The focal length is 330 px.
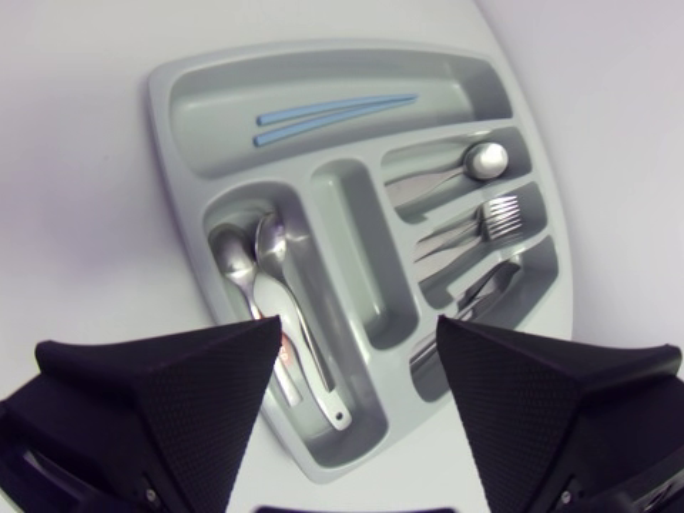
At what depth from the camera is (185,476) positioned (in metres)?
0.054

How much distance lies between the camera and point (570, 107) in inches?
16.13

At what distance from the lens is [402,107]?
11.21 inches

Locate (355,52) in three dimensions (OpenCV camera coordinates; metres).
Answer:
(0.008, -0.152, 0.207)

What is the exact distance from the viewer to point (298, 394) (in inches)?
8.22

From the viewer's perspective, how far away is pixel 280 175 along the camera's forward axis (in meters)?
0.175

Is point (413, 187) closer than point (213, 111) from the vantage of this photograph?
No

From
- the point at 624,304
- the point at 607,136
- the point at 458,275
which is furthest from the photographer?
the point at 624,304

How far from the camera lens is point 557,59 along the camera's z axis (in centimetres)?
38.2

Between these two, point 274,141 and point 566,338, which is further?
point 566,338

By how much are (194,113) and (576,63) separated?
562 mm

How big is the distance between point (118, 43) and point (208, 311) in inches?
8.01

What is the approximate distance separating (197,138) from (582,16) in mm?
583

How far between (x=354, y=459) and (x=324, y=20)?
1.201ft

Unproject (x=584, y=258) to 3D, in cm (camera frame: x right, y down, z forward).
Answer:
(47.5, 1.1, 50.7)

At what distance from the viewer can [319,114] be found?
0.234 metres

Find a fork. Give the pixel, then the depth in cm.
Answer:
[476,225], 32.0 cm

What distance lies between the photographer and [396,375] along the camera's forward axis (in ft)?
0.671
